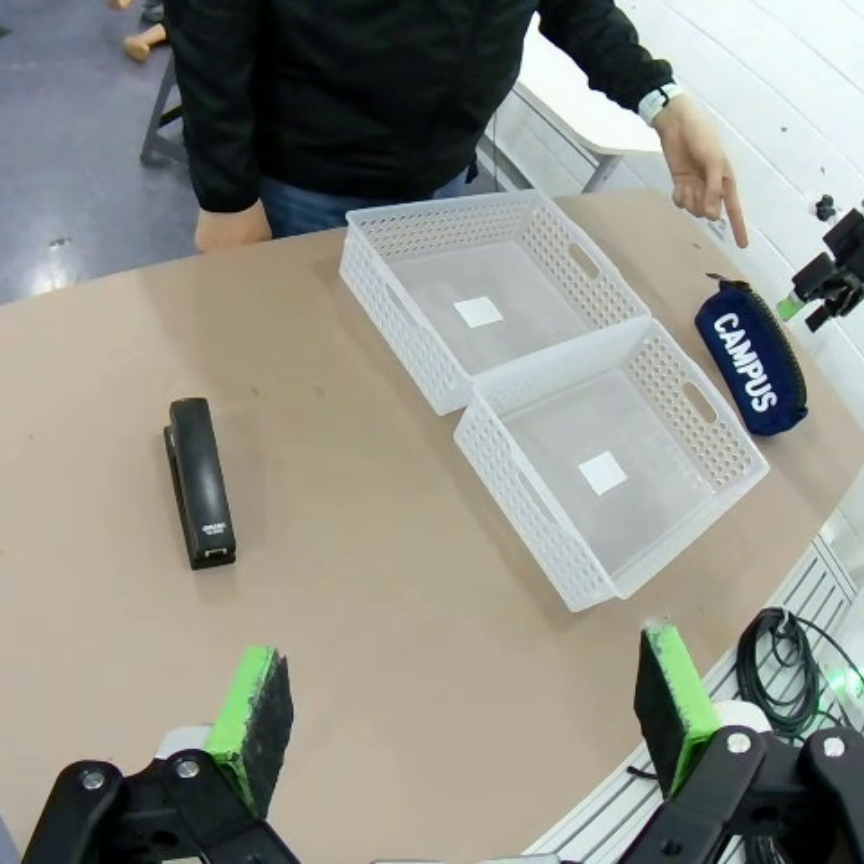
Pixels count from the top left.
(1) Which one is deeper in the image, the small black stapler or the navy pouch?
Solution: The navy pouch
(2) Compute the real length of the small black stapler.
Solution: Approx. 11.8 cm
